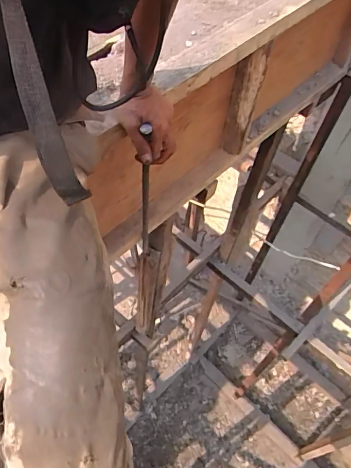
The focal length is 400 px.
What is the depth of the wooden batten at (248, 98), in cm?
100.0
